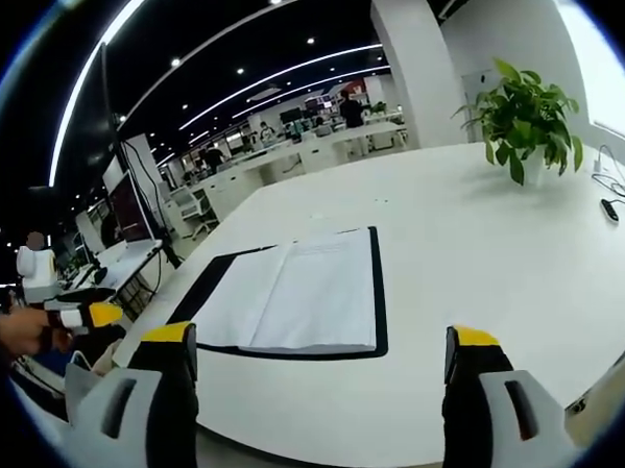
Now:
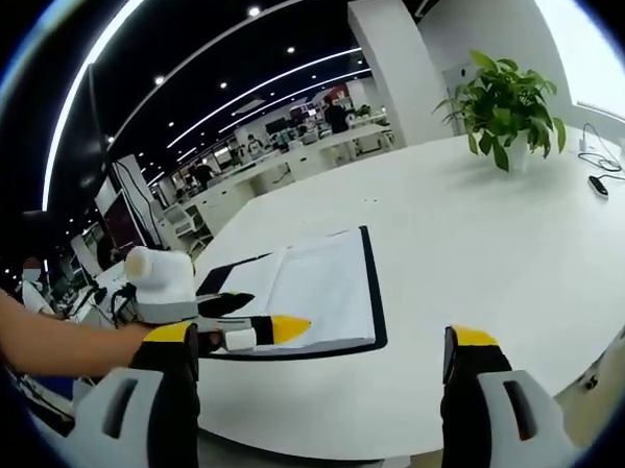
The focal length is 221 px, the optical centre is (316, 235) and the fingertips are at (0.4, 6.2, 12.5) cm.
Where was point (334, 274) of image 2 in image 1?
[338, 274]
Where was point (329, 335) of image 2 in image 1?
[329, 338]
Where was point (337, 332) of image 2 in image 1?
[338, 336]
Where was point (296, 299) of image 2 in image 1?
[298, 297]
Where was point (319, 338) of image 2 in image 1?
[319, 340]
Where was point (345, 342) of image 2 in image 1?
[346, 347]
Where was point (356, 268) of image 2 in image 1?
[362, 269]
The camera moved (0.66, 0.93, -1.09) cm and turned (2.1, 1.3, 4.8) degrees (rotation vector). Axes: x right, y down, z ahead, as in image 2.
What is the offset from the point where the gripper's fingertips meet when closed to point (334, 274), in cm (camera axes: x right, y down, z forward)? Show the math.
Same point in image 1: (338, 274)
Lens distortion: small
Corrected for the turn = (338, 274) rotated by (-2.1, -1.3, -4.8) degrees = (337, 281)
Parallax in y = 281 − 274 = 7 px, too small to triangulate
Estimated depth ≈ 39.1 cm
Right of the camera ≈ 3.2 cm
Down from the camera ≈ 7.1 cm
From the fingertips = (right, down, depth) − fingertips = (3.2, 7.1, 39.1) − (0.4, 6.2, 12.5) = (2.8, 0.9, 26.6) cm
Is that point where the fingertips would close? no
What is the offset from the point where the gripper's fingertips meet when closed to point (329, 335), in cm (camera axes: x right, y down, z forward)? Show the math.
Same point in image 1: (329, 338)
Lens distortion: small
Corrected for the turn = (329, 338) rotated by (-2.1, -1.3, -4.8) degrees = (333, 347)
Parallax in y = 347 − 335 = 12 px
Pixels from centre = 347 − 235 = 112 px
Depth = (focal length × move down − pixels from centre × move ahead) ÷ parallax = (221 × 0.93 − 112 × (-1.09)) ÷ 12 = (205.53 − (-122.08)) ÷ 12 = 327.61 ÷ 12 = 27.3 cm
Right of the camera ≈ 1.7 cm
Down from the camera ≈ 13.4 cm
From the fingertips = (right, down, depth) − fingertips = (1.7, 13.4, 27.3) − (0.4, 6.2, 12.5) = (1.3, 7.2, 14.8) cm
Is that point where the fingertips would close? no
